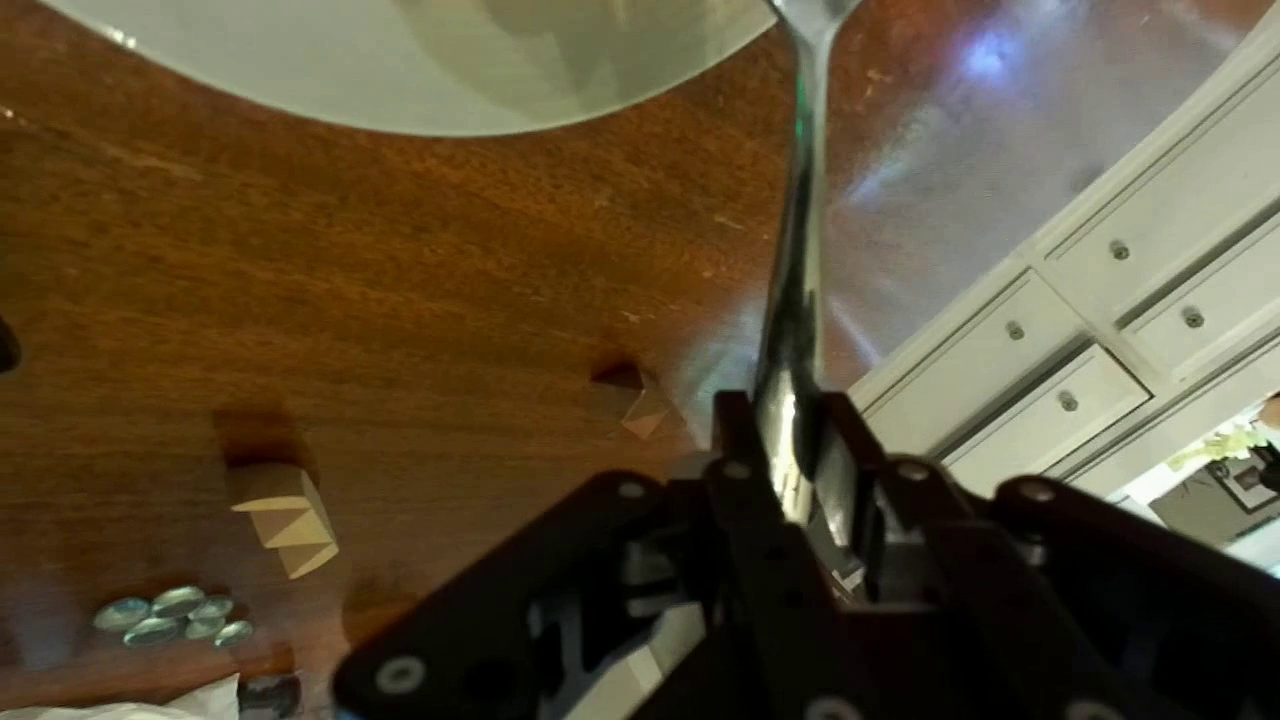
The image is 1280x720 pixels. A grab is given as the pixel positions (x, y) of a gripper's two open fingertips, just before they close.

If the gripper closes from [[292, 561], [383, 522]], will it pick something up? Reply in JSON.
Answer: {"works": false, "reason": "misses"}

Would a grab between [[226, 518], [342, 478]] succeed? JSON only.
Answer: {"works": true}

